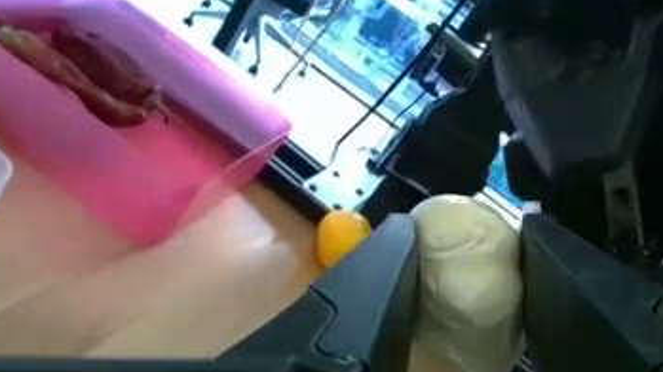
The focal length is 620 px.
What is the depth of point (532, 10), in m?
0.176
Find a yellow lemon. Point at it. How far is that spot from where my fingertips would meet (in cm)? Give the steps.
Where the fingertips would meet: pixel (463, 252), depth ≈ 11.0 cm
Yellow lemon: pixel (344, 230), depth ≈ 52.7 cm
Ahead = object depth - fingertip depth = 52.7 - 11.0 = 41.7 cm
Right of the fingertips ≈ -6.3 cm
Down from the fingertips ≈ 5.5 cm
Straight-line distance = √(ahead² + right² + down²) = √(41.7² + (-6.3)² + 5.5²) = 42.5 cm
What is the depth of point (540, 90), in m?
0.159
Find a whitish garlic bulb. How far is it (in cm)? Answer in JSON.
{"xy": [466, 353], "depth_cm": 10.2}
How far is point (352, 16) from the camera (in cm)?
327.3
